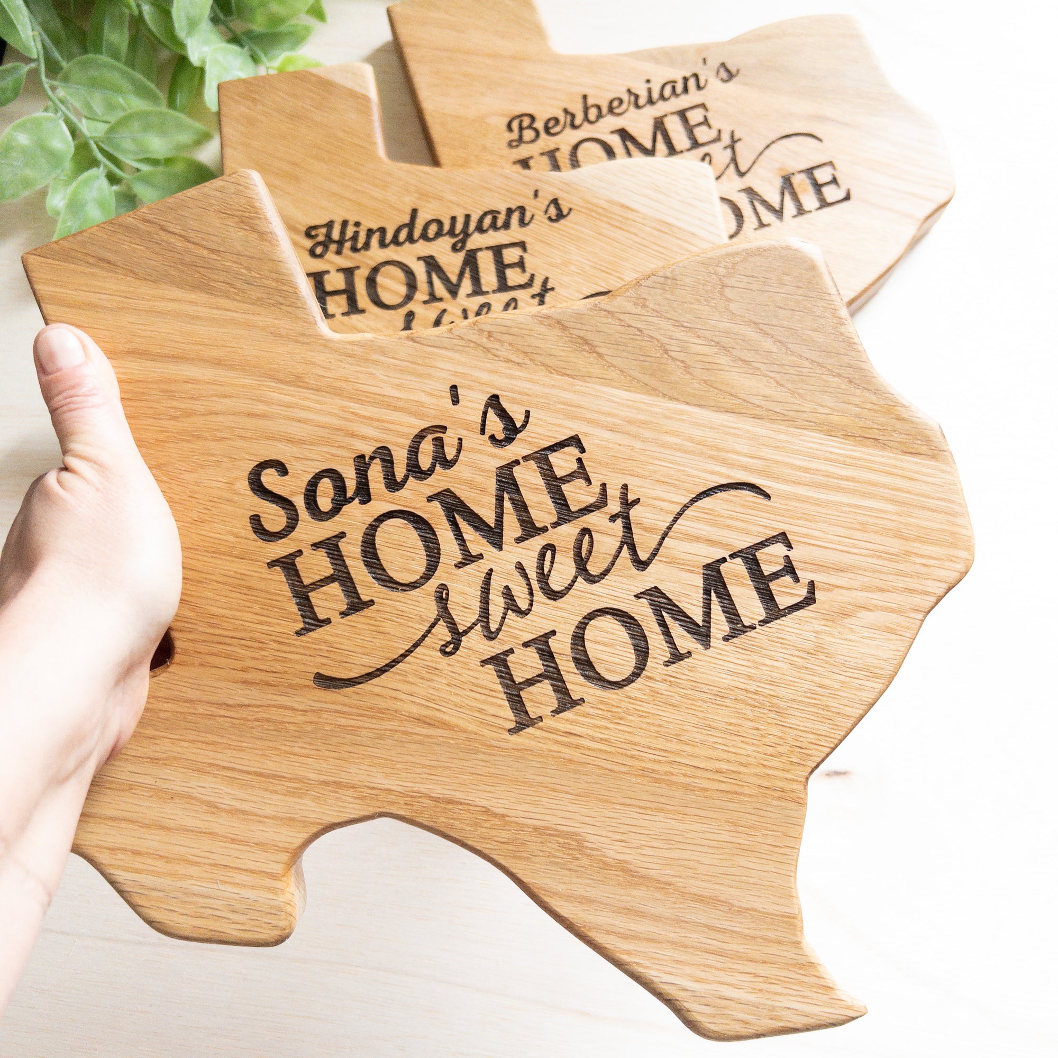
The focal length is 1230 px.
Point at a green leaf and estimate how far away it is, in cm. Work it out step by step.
Position in the image: (152, 134)
Endpoints: (99, 137), (207, 131)
Span in pixels = sqrt((207 - 99)^2 + (137 - 131)^2) = 108 px
Physical span: about 5.7 cm
Depth = focal length * physical span / span in pixels = 1230 * 5.7 / 108 = 64.9 cm
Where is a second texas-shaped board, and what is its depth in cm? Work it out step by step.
Position in the image: (448, 215)
Endpoints: (224, 164), (723, 240)
Span in pixels = sqrt((723 - 224)^2 + (240 - 164)^2) = 505 px
Physical span: about 25.0 cm
Depth = focal length * physical span / span in pixels = 1230 * 25.0 / 505 = 60.9 cm
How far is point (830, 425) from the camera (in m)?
0.510
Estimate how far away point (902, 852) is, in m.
0.616
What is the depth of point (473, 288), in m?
0.603
